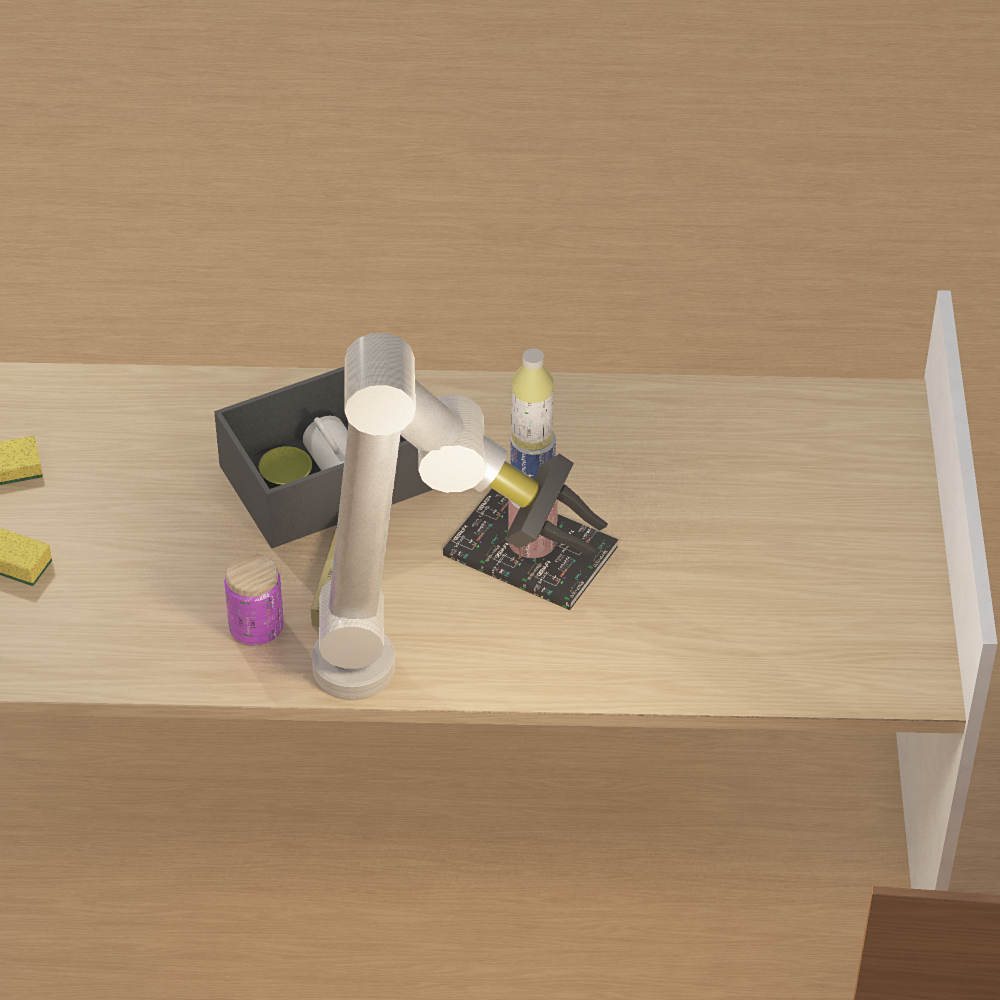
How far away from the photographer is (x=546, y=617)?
165.38 inches

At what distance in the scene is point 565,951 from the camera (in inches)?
178.19

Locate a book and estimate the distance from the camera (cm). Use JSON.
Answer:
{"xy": [529, 575], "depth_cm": 423.8}

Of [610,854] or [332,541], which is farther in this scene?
[610,854]

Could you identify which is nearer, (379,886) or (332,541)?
(332,541)

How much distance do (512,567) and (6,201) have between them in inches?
79.12

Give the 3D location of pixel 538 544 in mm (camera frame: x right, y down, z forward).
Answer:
(58, 67, 4235)

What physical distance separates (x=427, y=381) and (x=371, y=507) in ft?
2.458

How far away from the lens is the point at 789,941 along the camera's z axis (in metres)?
4.541

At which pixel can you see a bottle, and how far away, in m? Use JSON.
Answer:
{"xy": [532, 402], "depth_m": 4.025}

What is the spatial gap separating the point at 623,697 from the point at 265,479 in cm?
70.1

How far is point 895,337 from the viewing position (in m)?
5.536

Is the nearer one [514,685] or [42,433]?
[514,685]

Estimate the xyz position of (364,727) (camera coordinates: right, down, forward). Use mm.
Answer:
(-234, 393, 4846)

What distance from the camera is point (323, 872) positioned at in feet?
15.198

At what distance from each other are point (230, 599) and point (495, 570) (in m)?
0.414

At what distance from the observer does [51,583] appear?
4.244 metres

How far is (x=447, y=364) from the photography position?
5477mm

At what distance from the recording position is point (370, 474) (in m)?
3.787
